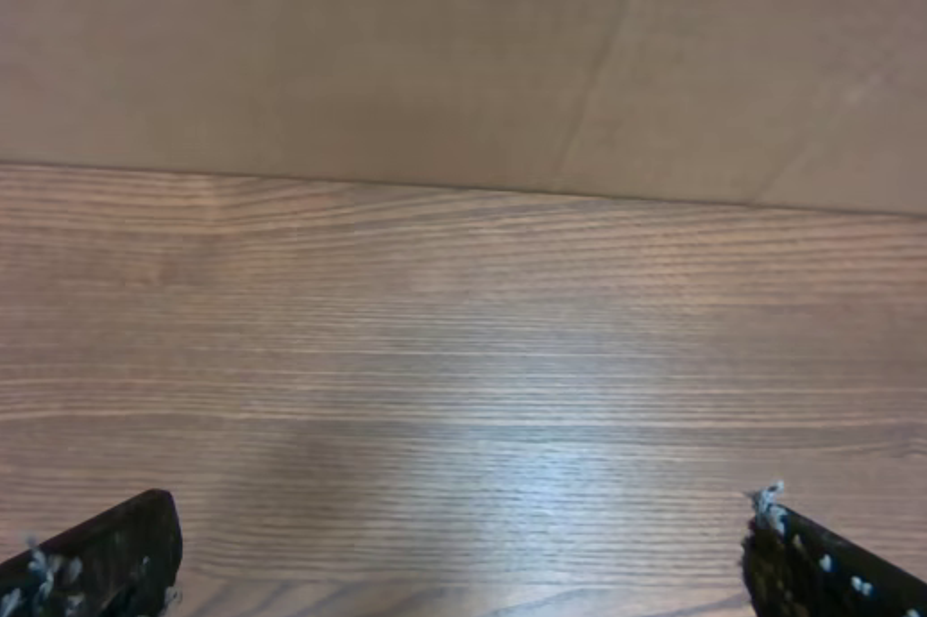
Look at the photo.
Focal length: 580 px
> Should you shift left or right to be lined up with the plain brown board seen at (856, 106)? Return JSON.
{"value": "right"}
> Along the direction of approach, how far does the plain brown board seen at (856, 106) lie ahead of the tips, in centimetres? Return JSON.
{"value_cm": 27.5}
